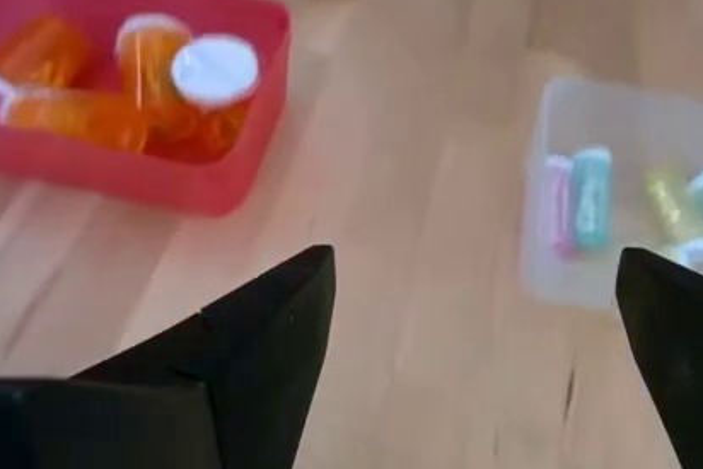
Jaw opening for the white cap @ (214,65) in cm?

4.6

In the actual world, the bottle @ (43,55) is how far from the white cap @ (214,65) in cm?

12.0

Checking: how far is the white cap @ (214,65) from my camera right now in cm?

30.2

